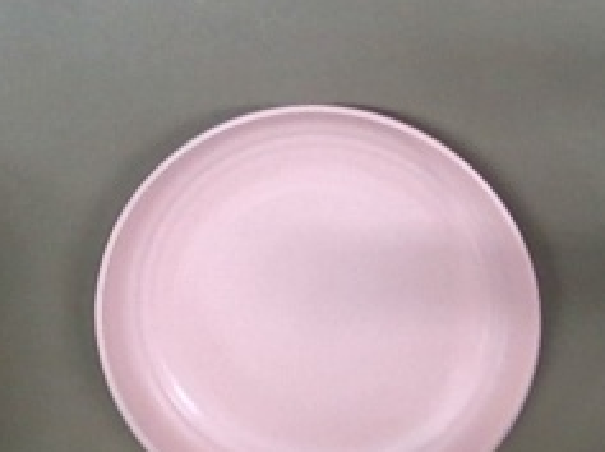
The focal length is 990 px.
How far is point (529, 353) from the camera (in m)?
0.45
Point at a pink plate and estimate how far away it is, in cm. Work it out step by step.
Location: (317, 317)
Edges: (95, 317), (539, 317)
Size in pixels = 539 - 95 = 444 px
Physical size ≈ 20.3 cm
Distance = focal length × physical size / size in pixels = 990 × 20.3 / 444 = 45.3 cm
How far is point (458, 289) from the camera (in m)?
0.46
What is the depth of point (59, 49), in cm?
44.3
